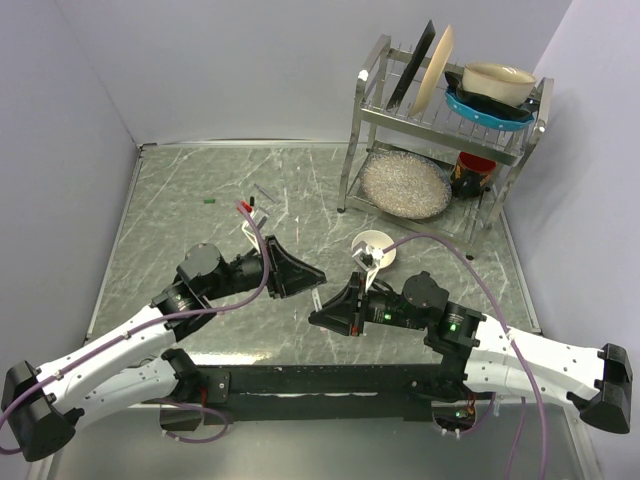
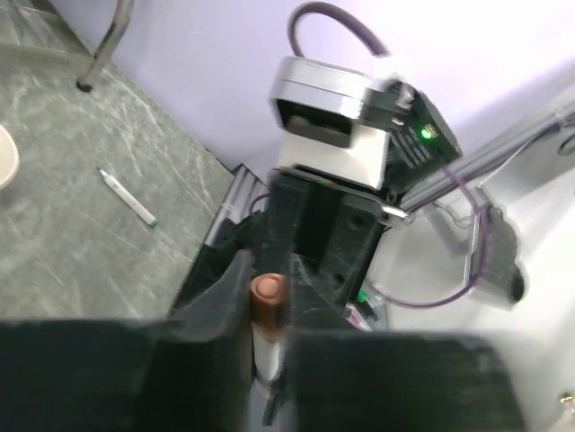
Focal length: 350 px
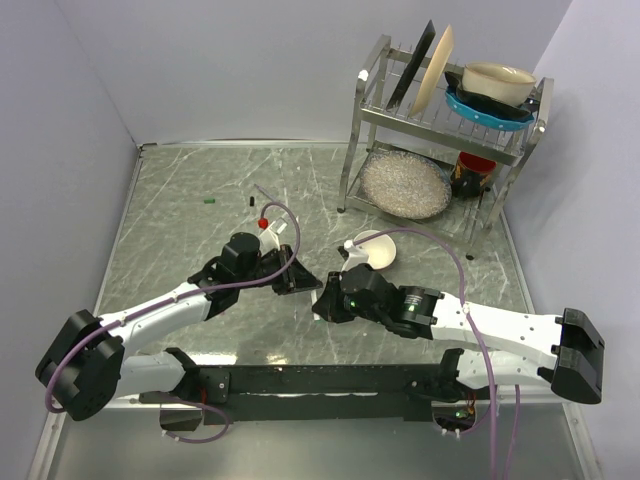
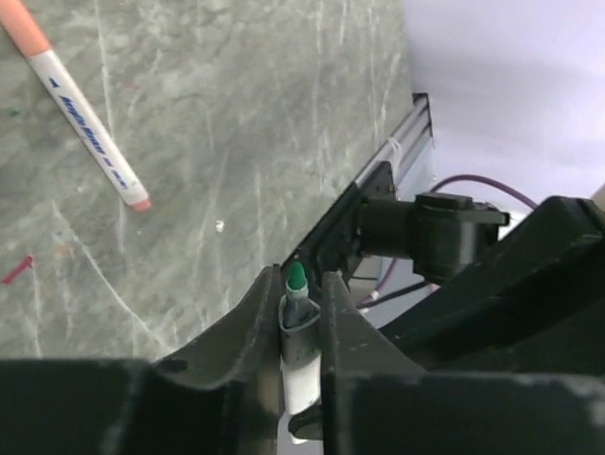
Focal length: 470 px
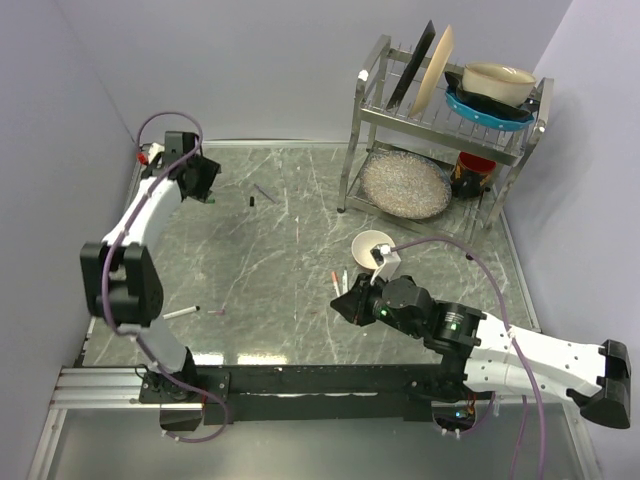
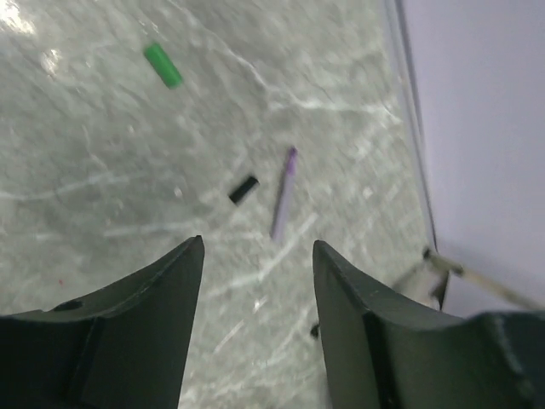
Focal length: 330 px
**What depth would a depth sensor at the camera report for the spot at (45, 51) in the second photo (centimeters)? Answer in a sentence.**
The spot at (45, 51) in the second photo is at a depth of 43.9cm.

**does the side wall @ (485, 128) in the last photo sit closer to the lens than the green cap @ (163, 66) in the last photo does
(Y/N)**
N

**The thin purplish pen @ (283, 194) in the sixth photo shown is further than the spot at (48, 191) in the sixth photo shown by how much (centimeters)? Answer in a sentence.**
The camera's distance to the thin purplish pen @ (283, 194) in the sixth photo shown is greater than its distance to the spot at (48, 191) in the sixth photo shown by 12.2cm.

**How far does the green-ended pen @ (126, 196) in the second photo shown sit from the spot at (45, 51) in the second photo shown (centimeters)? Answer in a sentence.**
The spot at (45, 51) in the second photo shown and the green-ended pen @ (126, 196) in the second photo shown are 20.4cm apart.

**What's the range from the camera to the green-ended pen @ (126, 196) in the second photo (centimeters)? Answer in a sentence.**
The green-ended pen @ (126, 196) in the second photo sits 49.4cm from the camera.

